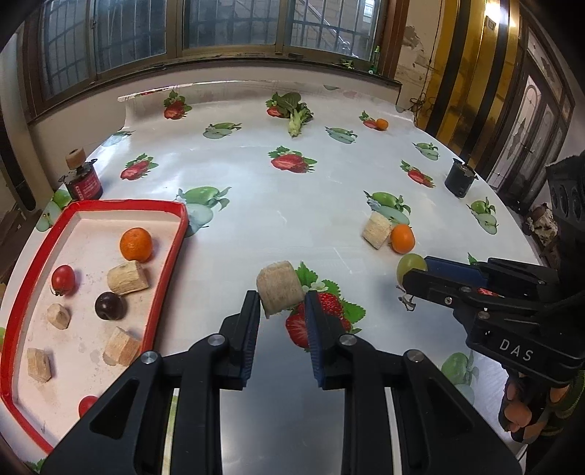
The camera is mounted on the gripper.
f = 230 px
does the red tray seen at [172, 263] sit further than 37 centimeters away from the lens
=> no
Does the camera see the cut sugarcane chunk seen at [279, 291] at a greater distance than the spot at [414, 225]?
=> no
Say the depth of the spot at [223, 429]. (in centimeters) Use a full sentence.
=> The spot at [223, 429] appears at a camera distance of 11.8 centimeters.
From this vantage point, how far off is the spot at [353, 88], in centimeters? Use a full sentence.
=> The distance between the lens and the spot at [353, 88] is 109.5 centimeters.
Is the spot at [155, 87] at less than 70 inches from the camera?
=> yes
